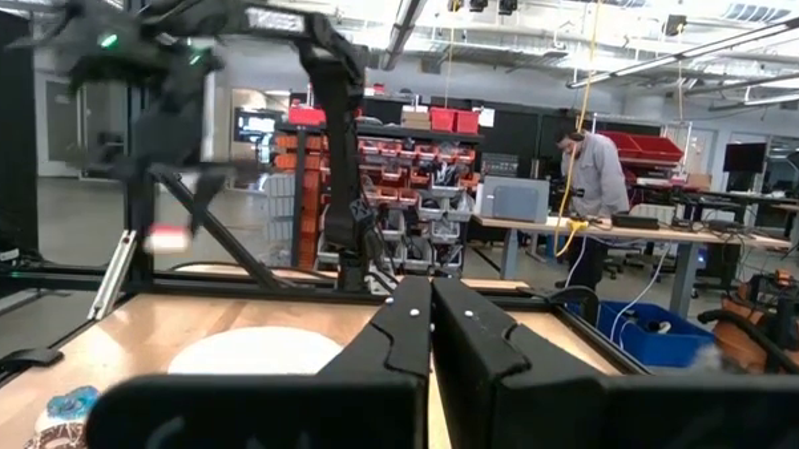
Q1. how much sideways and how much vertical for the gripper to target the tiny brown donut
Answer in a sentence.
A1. Shift it 28 cm left and 24 cm down.

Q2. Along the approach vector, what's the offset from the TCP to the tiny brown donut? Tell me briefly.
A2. 17 cm or so.

